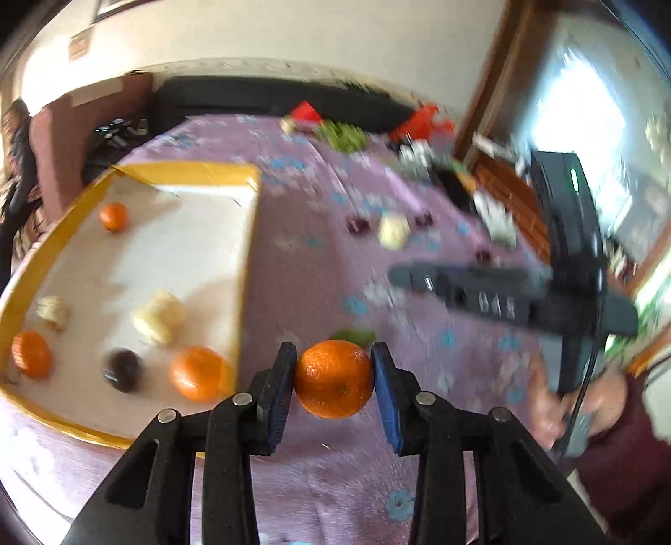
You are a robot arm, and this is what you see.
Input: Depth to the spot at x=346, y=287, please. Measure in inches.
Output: 9.7
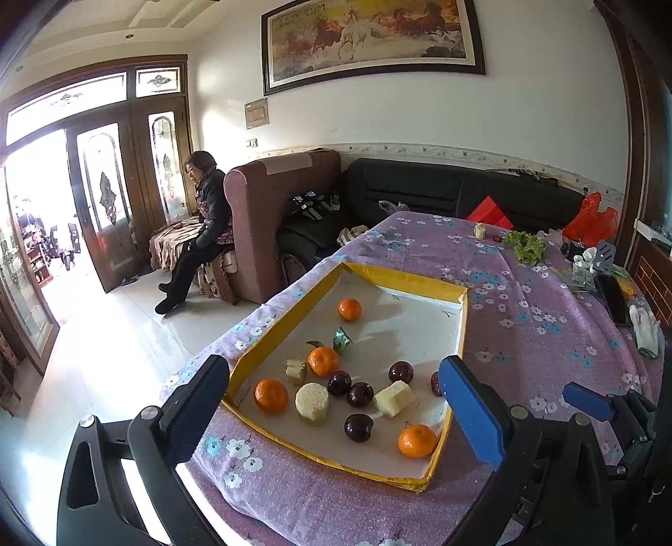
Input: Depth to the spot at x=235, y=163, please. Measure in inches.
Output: 98.9
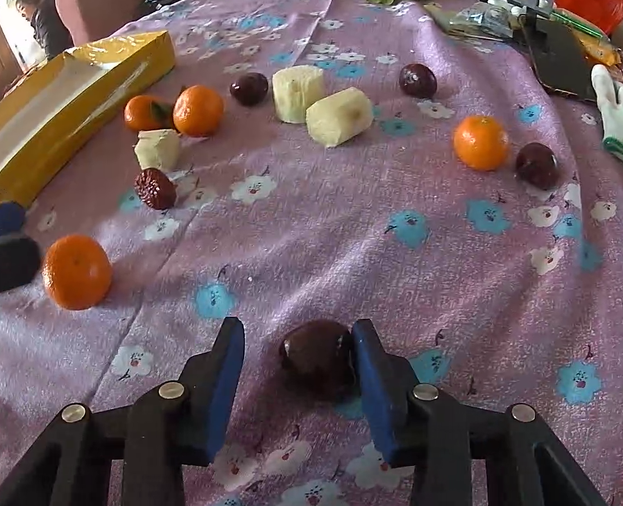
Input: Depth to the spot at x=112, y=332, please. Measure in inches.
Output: 5.3
